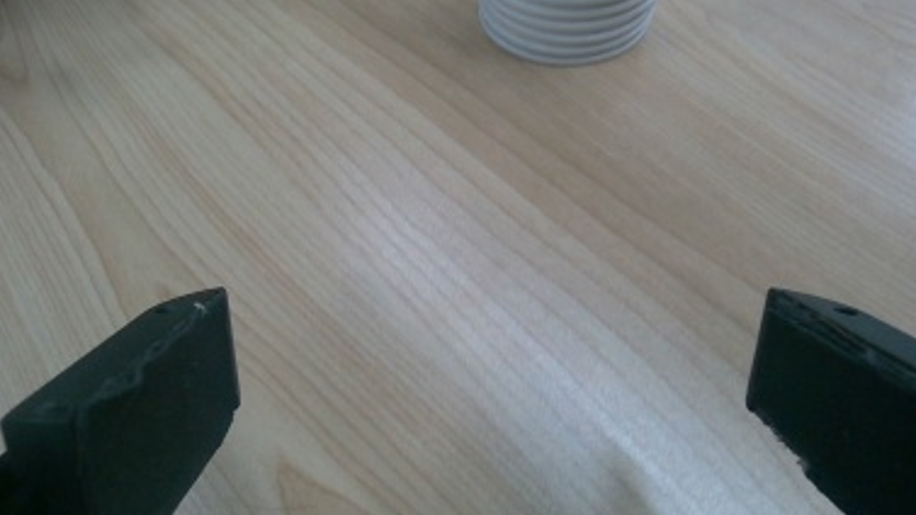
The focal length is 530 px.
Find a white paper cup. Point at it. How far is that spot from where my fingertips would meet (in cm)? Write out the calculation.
Where the fingertips would meet: pixel (485, 304), depth ≈ 11.2 cm
White paper cup: pixel (564, 25), depth ≈ 19.3 cm
Ahead = object depth - fingertip depth = 19.3 - 11.2 = 8.1 cm
Right of the fingertips ≈ 3.6 cm
Down from the fingertips ≈ -9.7 cm
Total distance = sqrt(ahead^2 + right^2 + down^2) = sqrt(8.1^2 + 3.6^2 + (-9.7)^2) = 13.1 cm
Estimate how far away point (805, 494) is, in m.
0.128
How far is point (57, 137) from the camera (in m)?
0.209
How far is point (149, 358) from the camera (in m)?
0.067
